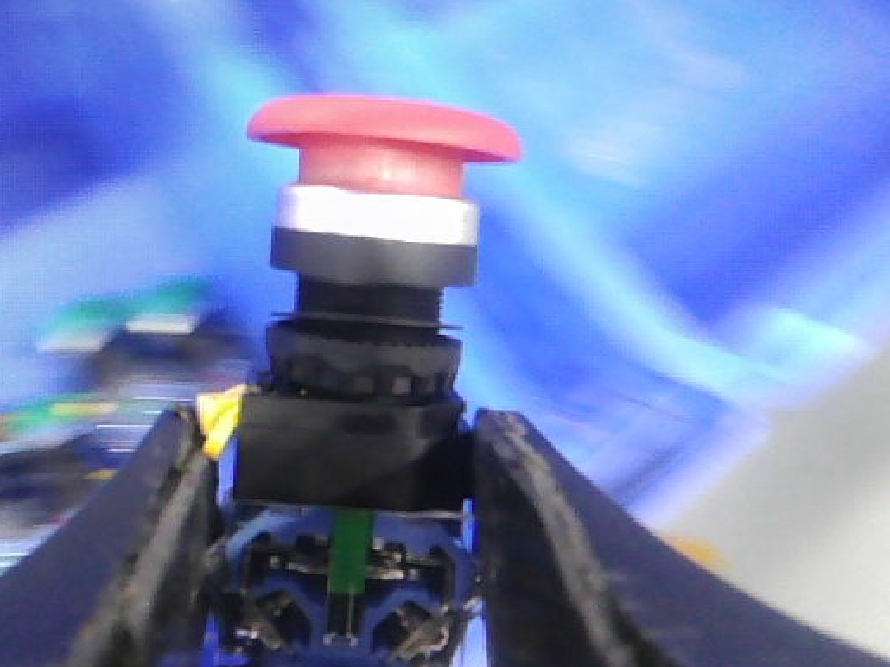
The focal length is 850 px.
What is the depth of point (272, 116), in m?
0.118
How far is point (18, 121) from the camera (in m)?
0.423
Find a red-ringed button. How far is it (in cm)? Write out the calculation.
Location: (362, 142)
Opposite edges: (247, 133), (517, 157)
Size in the image = √((517 - 247)² + (157 - 133)²) = 271 px
Physical size ≈ 3.8 cm
Depth = focal length · physical size / size in the image = 850 · 3.8 / 271 = 11.9 cm
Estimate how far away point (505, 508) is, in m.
0.105
